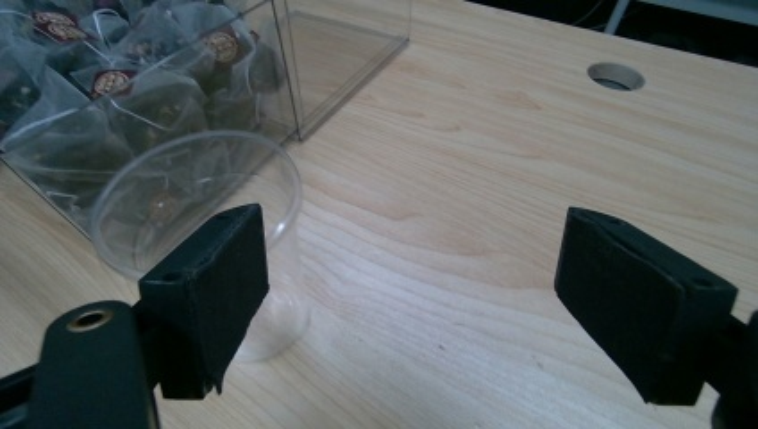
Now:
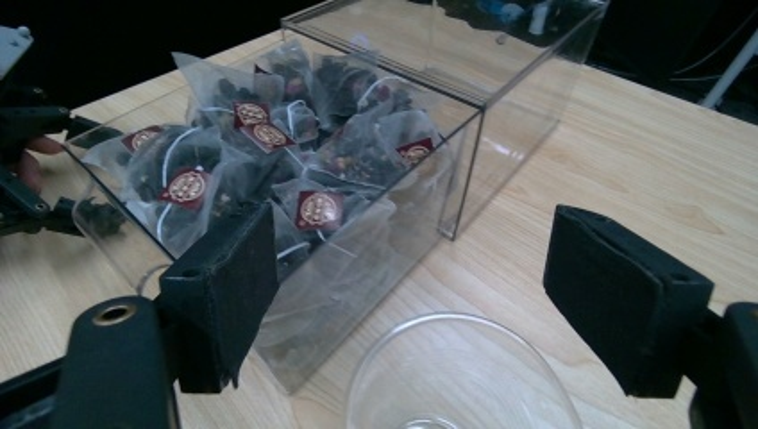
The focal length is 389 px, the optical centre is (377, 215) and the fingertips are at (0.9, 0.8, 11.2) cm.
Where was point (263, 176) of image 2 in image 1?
[63, 68]
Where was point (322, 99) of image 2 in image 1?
[135, 9]
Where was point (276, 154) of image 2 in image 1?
[71, 46]
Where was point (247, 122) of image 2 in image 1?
[43, 22]
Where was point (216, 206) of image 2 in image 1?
[16, 98]
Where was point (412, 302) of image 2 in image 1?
[261, 196]
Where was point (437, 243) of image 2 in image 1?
[283, 144]
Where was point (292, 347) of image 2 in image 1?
[112, 217]
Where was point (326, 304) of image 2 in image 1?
[142, 176]
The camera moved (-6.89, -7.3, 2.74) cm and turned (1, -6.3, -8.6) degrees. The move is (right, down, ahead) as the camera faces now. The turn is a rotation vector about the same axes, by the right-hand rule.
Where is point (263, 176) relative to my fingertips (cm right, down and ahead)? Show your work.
In image 1: (63, 68)
Lens distortion: small
Corrected for the turn = (63, 68) rotated by (-1, 6.3, 8.6) degrees = (152, 48)
Disparity in y = 48 - 176 = -128 px
Pixels from centre = 48 - 215 = -167 px
Depth = (focal length · move down - pixels from centre · move ahead) / disparity = (389 · (-7.3) - (-167) · 2.74) / (-128) = (-2839.7 - (-457.58)) / (-128) = -2382.12 / (-128) = 18.6 cm
Right of the camera = (x - centre x) · depth / focal length = (263 - 377) · 18.6 / 389 = -5.5 cm
Down from the camera = (y - centre y) · depth / focal length = (176 - 215) · 18.6 / 389 = -1.9 cm
From the fingertips = (right, down, depth) - fingertips = (-5.5, -1.9, 18.6) - (0.9, 0.8, 11.2) = (-6.4, -2.7, 7.4) cm
Is that point where the fingertips would close? no
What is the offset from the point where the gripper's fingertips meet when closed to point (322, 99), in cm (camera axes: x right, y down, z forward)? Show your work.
In image 1: (135, 9)
Lens distortion: small
Corrected for the turn = (135, 9) rotated by (-1, 6.3, 8.6) degrees = (223, 0)
Disparity in x = 223 - 322 = -99 px
Pixels from centre = 223 - 377 = -154 px
Depth = (focal length · move right - pixels from centre · move ahead) / disparity = (389 · (-6.89) - (-154) · 2.74) / (-99) = (-2680.21 - (-421.96)) / (-99) = -2258.25 / (-99) = 22.8 cm
Right of the camera = (x - centre x) · depth / focal length = (322 - 377) · 22.8 / 389 = -3.2 cm
Down from the camera = (y - centre y) · depth / focal length = (99 - 215) · 22.8 / 389 = -6.8 cm
From the fingertips = (right, down, depth) - fingertips = (-3.2, -6.8, 22.8) - (0.9, 0.8, 11.2) = (-4.1, -7.6, 11.6) cm
Is that point where the fingertips would close? no
